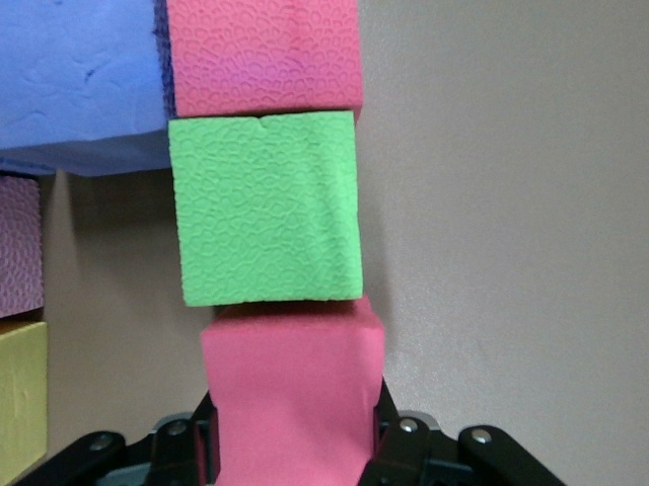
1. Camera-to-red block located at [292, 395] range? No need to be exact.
about 122 mm
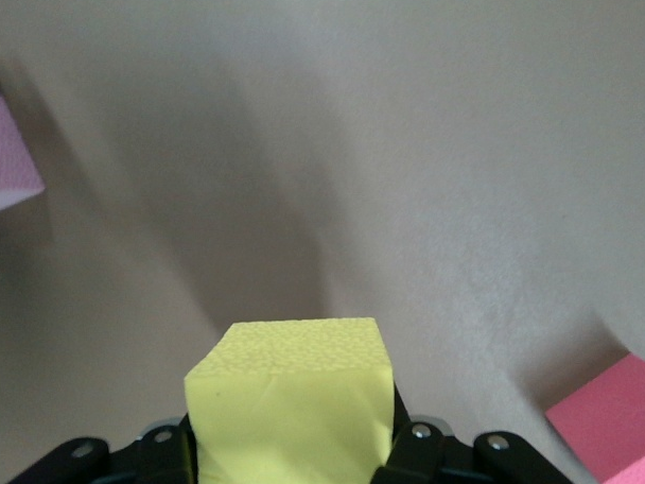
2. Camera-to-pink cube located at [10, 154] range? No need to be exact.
about 227 mm
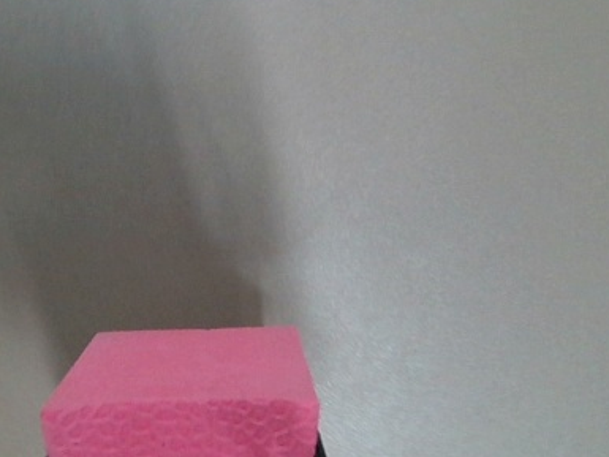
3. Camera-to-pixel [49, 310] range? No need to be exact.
about 203 mm
